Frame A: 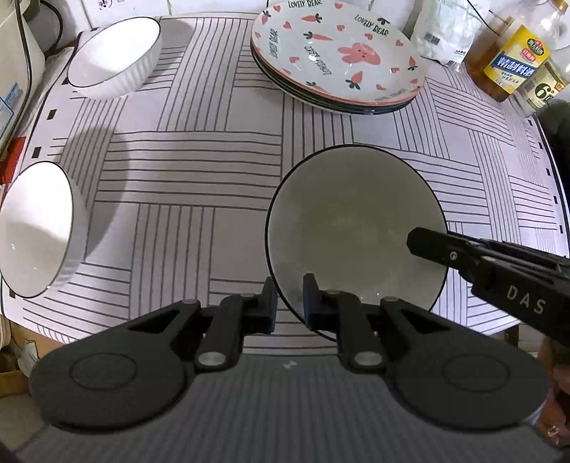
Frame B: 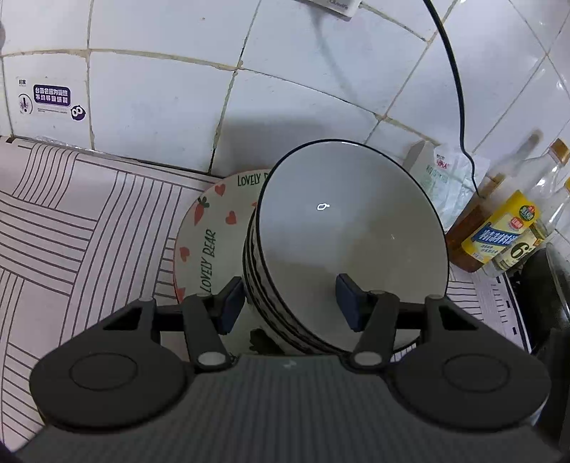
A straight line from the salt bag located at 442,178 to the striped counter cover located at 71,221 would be 395 mm long.
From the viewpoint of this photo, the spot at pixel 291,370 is 59 mm away.
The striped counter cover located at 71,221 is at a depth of 193 mm.
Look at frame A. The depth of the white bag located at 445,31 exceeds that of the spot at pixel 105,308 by 66 mm.
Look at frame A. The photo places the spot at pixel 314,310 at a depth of 93 mm.
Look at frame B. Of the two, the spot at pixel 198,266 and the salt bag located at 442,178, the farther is the salt bag located at 442,178.
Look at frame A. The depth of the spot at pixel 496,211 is 267 mm.
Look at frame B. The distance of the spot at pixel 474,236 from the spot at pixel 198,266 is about 377 mm.
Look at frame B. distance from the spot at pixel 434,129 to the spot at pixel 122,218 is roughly 344 mm
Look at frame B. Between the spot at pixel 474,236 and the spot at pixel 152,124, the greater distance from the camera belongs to the spot at pixel 474,236.
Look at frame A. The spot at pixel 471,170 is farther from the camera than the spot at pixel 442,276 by 136 mm.
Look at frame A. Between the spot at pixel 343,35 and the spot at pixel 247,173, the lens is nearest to the spot at pixel 247,173.
